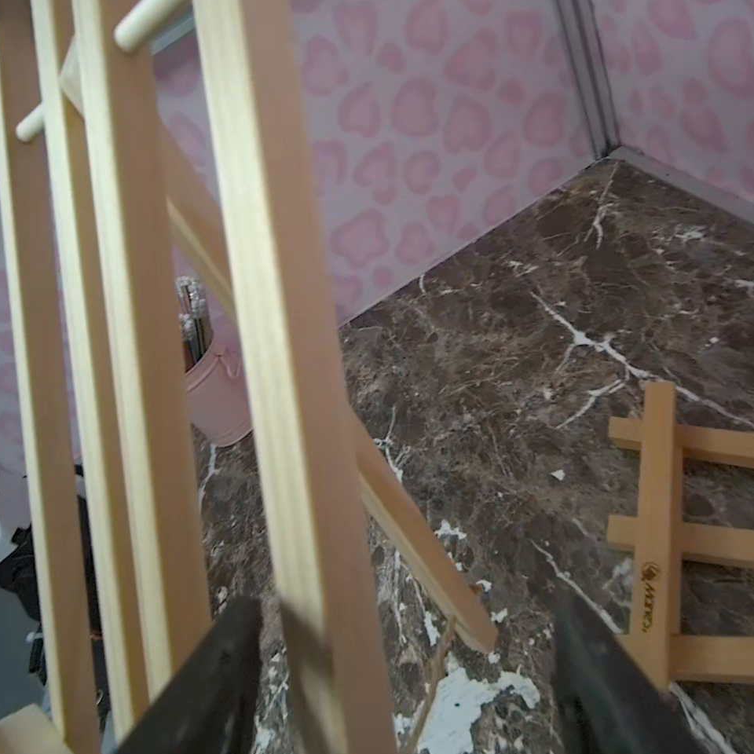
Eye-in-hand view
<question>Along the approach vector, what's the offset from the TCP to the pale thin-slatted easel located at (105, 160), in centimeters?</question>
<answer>5.3 centimeters</answer>
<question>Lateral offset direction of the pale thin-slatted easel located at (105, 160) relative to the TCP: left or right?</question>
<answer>Left</answer>
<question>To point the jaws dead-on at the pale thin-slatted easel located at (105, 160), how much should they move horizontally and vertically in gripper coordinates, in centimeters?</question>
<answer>6.5 centimeters left and 6.6 centimeters up</answer>
